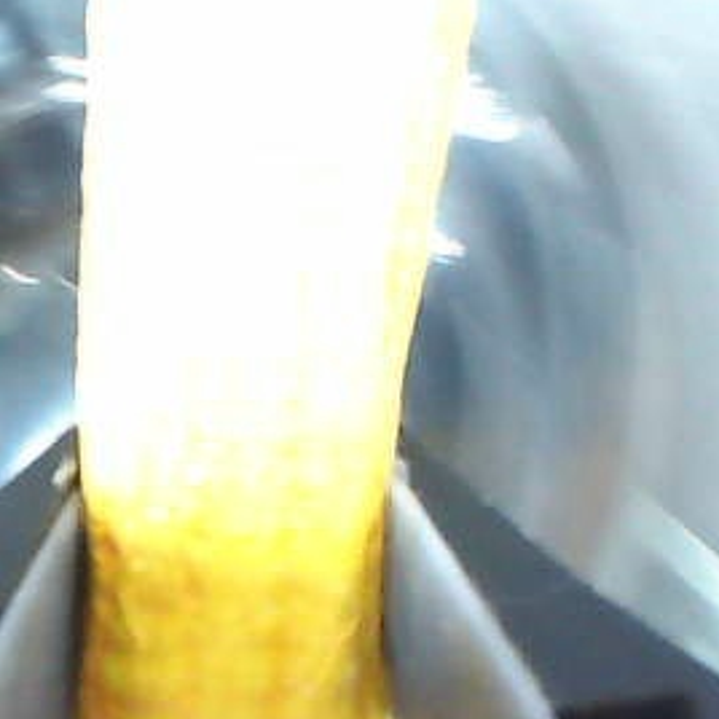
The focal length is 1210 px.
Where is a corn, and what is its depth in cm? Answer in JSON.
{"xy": [280, 12], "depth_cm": 9.9}
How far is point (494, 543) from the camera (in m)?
0.10
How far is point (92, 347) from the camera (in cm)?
11.1
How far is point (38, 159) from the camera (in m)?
0.33
